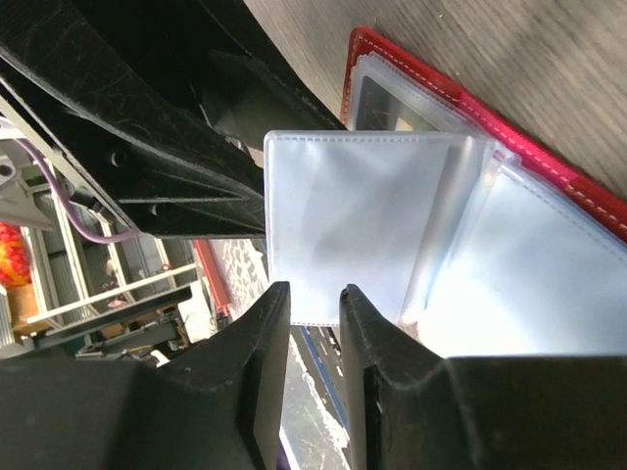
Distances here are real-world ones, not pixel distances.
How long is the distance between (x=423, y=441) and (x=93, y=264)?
421.9cm

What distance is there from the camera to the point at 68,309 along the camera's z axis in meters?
3.55

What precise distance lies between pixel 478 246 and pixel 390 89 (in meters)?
0.06

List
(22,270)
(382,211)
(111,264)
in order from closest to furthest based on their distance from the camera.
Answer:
1. (382,211)
2. (22,270)
3. (111,264)

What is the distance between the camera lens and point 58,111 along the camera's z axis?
123 millimetres

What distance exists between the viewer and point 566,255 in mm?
102

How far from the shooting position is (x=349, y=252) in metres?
0.15

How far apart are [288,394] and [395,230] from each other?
1.515 ft

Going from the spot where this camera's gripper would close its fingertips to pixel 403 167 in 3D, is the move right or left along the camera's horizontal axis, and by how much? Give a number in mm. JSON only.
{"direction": "right", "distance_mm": 26}

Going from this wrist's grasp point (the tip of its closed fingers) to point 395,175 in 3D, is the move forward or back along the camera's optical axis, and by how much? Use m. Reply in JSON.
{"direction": "back", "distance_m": 0.024}

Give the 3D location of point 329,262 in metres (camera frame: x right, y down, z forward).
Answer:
(0.006, 0.010, 0.149)

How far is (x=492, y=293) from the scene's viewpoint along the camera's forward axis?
0.13 m

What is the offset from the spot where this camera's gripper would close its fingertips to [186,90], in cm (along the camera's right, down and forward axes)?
(-4.9, -7.6, 1.8)

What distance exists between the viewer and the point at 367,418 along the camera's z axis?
7.0 cm

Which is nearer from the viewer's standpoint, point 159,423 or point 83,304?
point 159,423

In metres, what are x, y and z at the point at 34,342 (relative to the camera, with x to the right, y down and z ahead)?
(-2.356, 0.908, 3.587)

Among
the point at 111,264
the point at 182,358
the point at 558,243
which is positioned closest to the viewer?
the point at 182,358

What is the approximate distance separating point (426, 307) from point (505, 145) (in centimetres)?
7.2

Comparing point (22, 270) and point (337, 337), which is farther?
point (22, 270)

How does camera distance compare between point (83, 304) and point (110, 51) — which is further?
point (83, 304)

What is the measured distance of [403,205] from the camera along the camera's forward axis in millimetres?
132

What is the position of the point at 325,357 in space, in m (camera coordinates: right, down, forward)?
(0.011, 0.104, 0.356)

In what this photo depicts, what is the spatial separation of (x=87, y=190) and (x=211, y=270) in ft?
2.19

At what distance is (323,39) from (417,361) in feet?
0.54

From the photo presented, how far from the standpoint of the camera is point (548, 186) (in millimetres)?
105

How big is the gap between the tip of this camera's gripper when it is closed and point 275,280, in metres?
0.01

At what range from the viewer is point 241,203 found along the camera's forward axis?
0.498 feet
